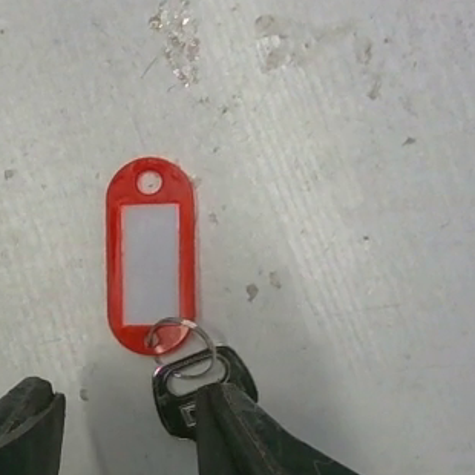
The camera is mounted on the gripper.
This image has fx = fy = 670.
Grasp planning: width of the red tag? A rough figure will do. Say it as you would aloud. Twenty-two millimetres
So how far away from us is the red tag in this picture? A rough figure will do. Say it as you would aloud. One hundred sixty-seven millimetres
how long the red tag is? A rough figure will do. Say it as you would aloud. Forty-nine millimetres
